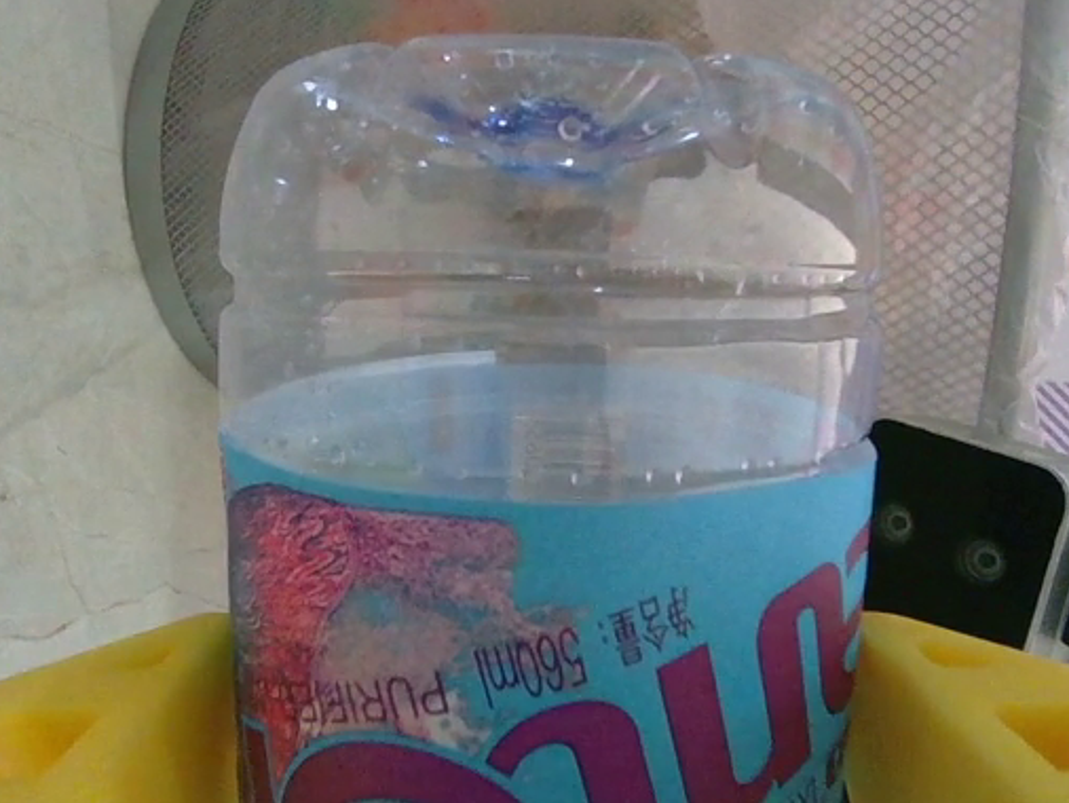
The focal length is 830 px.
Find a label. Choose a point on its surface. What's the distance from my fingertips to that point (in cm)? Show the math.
Where the fingertips would meet: pixel (542, 659), depth ≈ 9.3 cm
Label: pixel (620, 675), depth ≈ 6.6 cm
Forward = object depth - fingertip depth = 6.6 - 9.3 = -2.7 cm
Right of the fingertips ≈ 0.6 cm
Down from the fingertips ≈ -0.9 cm
Straight-line distance = sqrt(forward^2 + right^2 + down^2) = sqrt((-2.7)^2 + 0.6^2 + (-0.9)^2) = 2.9 cm
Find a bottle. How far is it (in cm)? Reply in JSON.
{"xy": [550, 341], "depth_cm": 7.6}
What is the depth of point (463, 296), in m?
0.079
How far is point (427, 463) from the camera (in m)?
0.069
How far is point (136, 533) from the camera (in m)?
0.306
